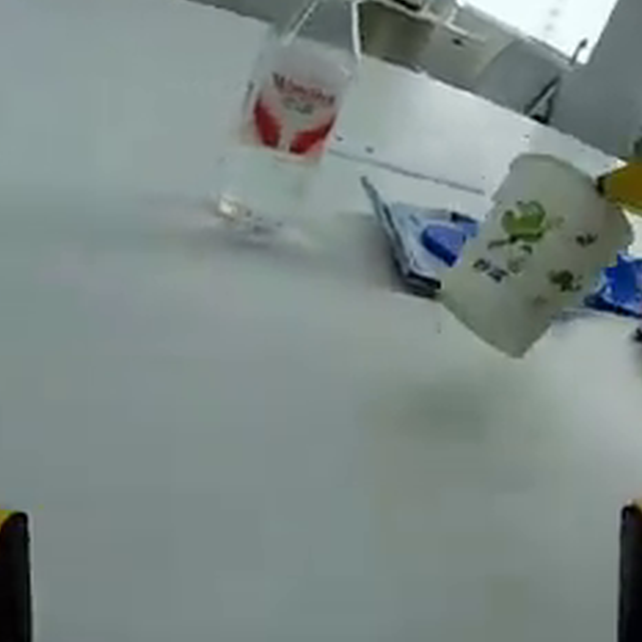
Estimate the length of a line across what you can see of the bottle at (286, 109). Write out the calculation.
True size ~ 5.2 cm
Edges: (247, 95), (335, 128)
Apparent size = sqrt((335 - 247)**2 + (128 - 95)**2) = 94 px
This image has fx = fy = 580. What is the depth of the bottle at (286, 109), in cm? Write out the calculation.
Distance = focal length * true size / apparent size = 580 * 5.2 / 94 = 32.1 cm
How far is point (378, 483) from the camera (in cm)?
23.3
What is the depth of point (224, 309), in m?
0.292
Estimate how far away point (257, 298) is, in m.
0.311
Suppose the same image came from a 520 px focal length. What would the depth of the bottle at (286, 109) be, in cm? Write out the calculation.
Distance = focal length * true size / apparent size = 520 * 5.2 / 94 = 28.8 cm
